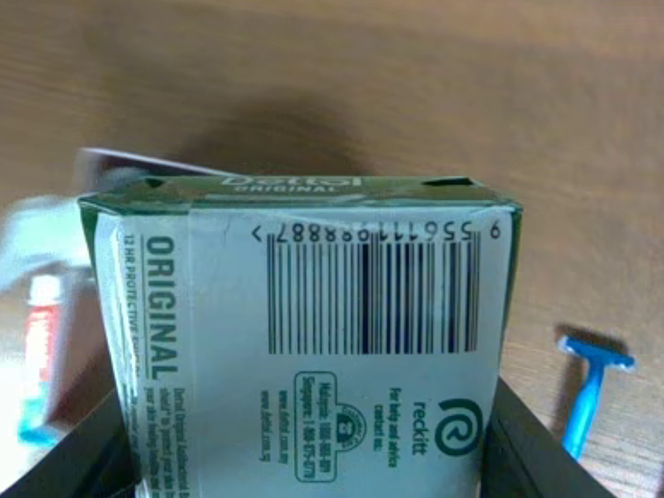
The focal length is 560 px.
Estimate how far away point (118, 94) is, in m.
0.472
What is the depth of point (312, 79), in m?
0.426
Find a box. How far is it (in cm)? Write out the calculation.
Location: (308, 291)
Opposite edges: (107, 338), (501, 341)
Size in pixels = √((501 − 107)² + (341 − 338)²) = 394 px
Physical size ≈ 4.8 cm
Depth = focal length × physical size ÷ size in pixels = 560 × 4.8 ÷ 394 = 6.8 cm
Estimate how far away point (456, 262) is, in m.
0.065
